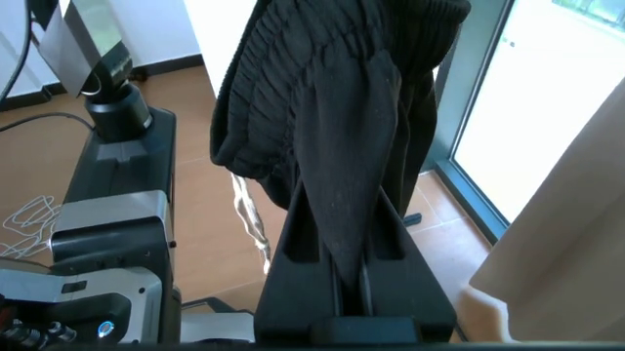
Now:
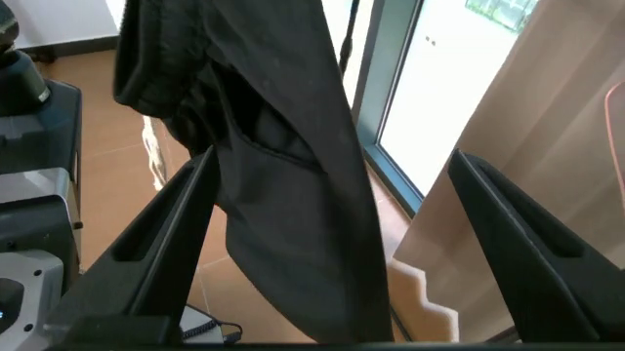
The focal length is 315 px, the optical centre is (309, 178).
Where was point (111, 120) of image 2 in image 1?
[192, 132]
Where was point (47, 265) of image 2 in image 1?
[149, 283]
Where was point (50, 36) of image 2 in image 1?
[145, 57]
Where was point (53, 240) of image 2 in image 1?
[153, 258]
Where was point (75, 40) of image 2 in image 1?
[165, 60]
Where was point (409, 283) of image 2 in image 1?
[487, 314]
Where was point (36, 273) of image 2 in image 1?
[140, 290]
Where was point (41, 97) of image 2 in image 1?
[145, 124]
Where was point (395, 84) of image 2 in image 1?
[475, 96]
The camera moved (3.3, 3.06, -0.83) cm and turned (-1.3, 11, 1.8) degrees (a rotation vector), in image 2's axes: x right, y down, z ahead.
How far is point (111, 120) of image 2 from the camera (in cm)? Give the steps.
Same point in image 1: (192, 132)
Lens distortion: small
With the camera's turn undone = (192, 132) rotated by (1.3, -11, -1.8) degrees = (115, 125)
Parallax in y = 125 - 120 = 5 px, too small to triangulate
Depth: about 175.5 cm
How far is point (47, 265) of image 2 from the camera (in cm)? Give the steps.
Same point in image 1: (149, 283)
Lens distortion: small
With the camera's turn undone = (149, 283) rotated by (1.3, -11, -1.8) degrees = (69, 295)
Parallax in y = 295 - 265 = 30 px
Pixels from centre = 295 - 178 = 117 px
Depth = (focal length * move down - pixels from centre * move ahead) / parallax = (315 * 3.06 - 117 * (-0.83)) / 30 = (963.9 - (-97.11)) / 30 = 1061.01 / 30 = 35.4 cm
